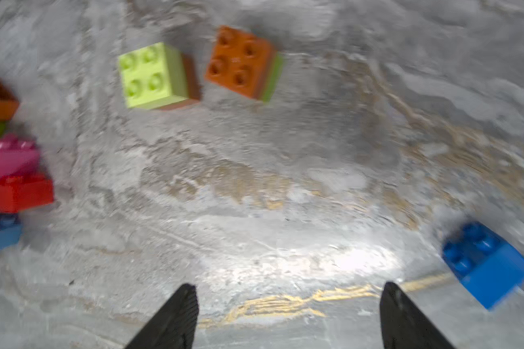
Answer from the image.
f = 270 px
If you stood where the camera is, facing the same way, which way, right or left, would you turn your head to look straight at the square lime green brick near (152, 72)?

Left

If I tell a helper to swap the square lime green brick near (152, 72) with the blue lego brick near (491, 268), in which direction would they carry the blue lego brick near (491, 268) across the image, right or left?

Left

